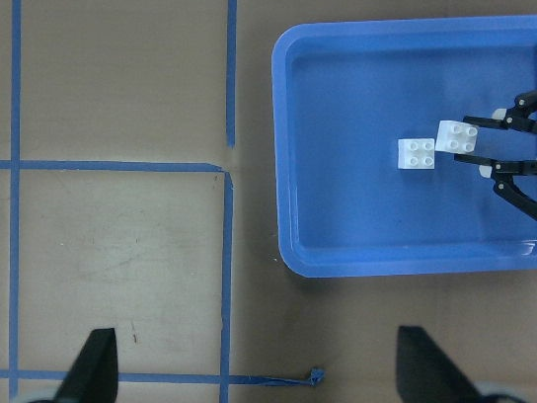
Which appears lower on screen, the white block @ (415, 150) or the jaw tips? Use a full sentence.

The jaw tips are lower in the picture.

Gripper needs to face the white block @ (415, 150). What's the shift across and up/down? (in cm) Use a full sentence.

To center the white block @ (415, 150) on the tool axis, the gripper moves 19.1cm right and 4.1cm up.

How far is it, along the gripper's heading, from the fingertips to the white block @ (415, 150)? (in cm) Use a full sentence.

In the gripper's forward direction, the gap from the tips to the white block @ (415, 150) measures 33.0cm.

